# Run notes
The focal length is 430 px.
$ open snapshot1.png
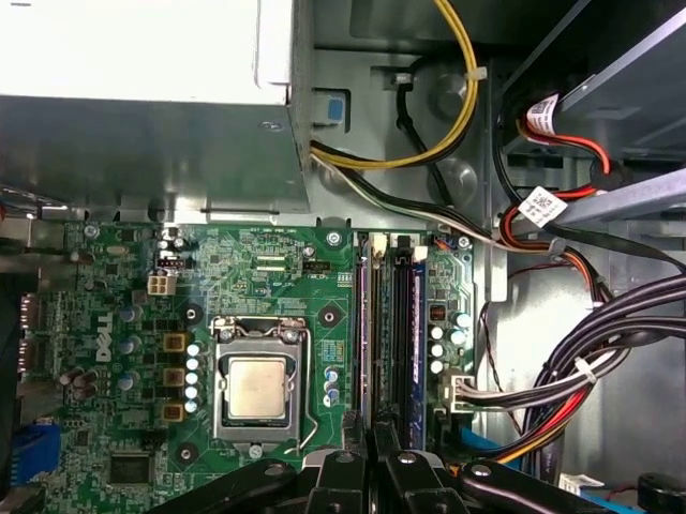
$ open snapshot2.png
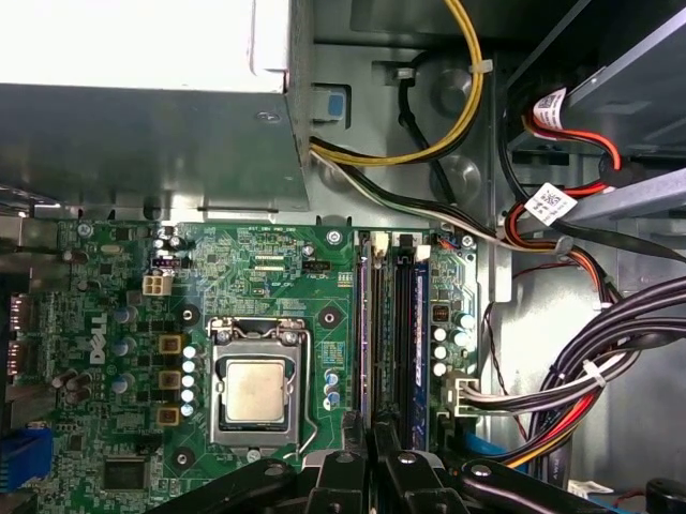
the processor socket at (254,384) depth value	21.9 cm
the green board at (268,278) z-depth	22.8 cm
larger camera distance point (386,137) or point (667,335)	point (386,137)
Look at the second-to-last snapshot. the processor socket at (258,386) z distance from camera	22.6 cm
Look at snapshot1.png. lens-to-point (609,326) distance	18.3 cm
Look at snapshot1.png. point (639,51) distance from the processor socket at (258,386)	21.5 cm
